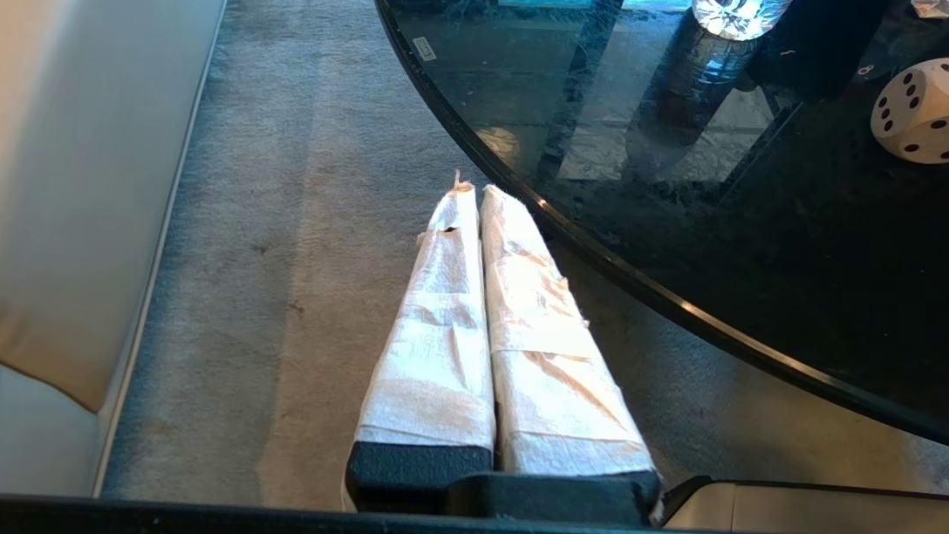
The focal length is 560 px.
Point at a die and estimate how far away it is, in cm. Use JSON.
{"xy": [925, 119], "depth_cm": 34.1}
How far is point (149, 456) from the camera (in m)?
0.662
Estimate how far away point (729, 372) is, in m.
0.737
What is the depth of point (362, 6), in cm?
108.8
